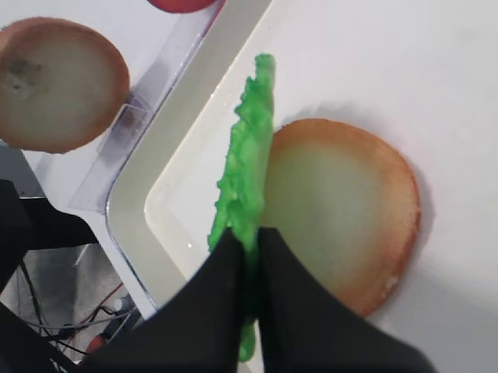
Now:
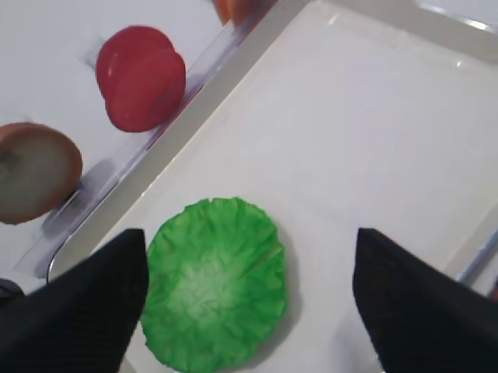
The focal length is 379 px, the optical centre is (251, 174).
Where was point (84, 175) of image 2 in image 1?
[136, 84]
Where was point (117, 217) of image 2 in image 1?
[181, 135]
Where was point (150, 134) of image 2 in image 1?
[208, 10]
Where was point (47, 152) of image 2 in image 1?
[76, 56]
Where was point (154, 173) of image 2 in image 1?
[220, 68]
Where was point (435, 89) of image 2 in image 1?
out of view
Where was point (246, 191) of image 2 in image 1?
[365, 76]
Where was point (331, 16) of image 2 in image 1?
out of view
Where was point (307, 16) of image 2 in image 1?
out of view
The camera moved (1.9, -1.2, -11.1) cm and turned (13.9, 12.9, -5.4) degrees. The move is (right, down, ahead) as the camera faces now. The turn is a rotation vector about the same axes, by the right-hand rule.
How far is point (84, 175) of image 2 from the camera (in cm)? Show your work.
In image 1: (136, 84)
Lens distortion: small
Without the rotation = (136, 84) rotated by (-13.9, -12.9, 5.4) degrees = (45, 159)
Disparity in x = 45 - 84 = -39 px
Pixels from centre = 45 - 251 = -206 px
Depth = (focal length · move right - pixels from centre · move ahead) / disparity = (379 · 1.9 - (-206) · (-11.1)) / (-39) = (720.1 - 2286.6) / (-39) = -1566.5 / (-39) = 40.2 cm
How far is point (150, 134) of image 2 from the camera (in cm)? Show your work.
In image 1: (208, 10)
Lens distortion: small
Without the rotation = (208, 10) rotated by (-13.9, -12.9, 5.4) degrees = (135, 99)
Disparity in y = 99 - 134 = -35 px
Pixels from centre = 99 - 174 = -75 px
Depth = (focal length · move down - pixels from centre · move ahead) / disparity = (379 · (-1.2) - (-75) · (-11.1)) / (-35) = (-454.8 - 832.5) / (-35) = -1287.3 / (-35) = 36.8 cm
